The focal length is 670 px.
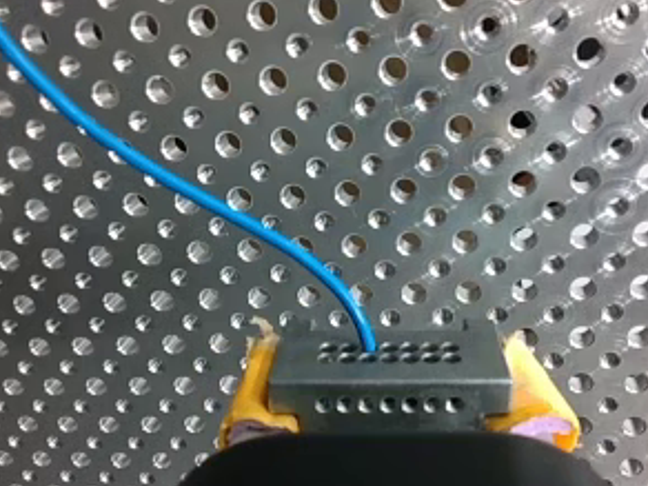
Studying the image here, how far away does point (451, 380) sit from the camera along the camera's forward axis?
11.6 centimetres

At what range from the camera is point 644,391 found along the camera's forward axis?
0.793ft

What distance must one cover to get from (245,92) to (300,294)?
77 mm

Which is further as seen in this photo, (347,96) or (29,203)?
(29,203)

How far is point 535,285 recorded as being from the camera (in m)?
0.235

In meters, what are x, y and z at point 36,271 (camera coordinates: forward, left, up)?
(0.277, 0.114, -0.012)

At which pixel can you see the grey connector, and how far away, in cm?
(389,376), 11.8 cm

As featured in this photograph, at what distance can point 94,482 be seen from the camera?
0.319 m

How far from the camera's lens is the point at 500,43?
206mm

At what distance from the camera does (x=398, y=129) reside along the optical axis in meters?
0.228

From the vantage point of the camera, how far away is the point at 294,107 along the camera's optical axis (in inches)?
8.96

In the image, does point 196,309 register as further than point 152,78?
Yes

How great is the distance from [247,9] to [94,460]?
0.213 meters

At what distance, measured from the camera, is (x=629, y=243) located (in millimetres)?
221

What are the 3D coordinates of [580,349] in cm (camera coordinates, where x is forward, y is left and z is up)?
(24.0, -9.5, -3.9)

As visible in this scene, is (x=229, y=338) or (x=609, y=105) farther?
(x=229, y=338)

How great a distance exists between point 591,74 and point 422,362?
5.04 inches

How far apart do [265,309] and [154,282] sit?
45mm
